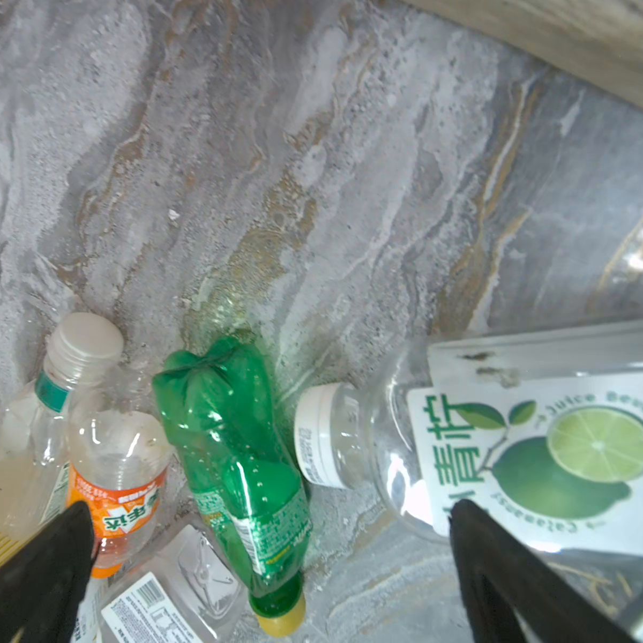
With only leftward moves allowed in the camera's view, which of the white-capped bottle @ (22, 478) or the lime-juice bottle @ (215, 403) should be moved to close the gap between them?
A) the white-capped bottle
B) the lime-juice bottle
B
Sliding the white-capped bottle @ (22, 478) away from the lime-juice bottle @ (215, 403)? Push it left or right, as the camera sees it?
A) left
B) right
A
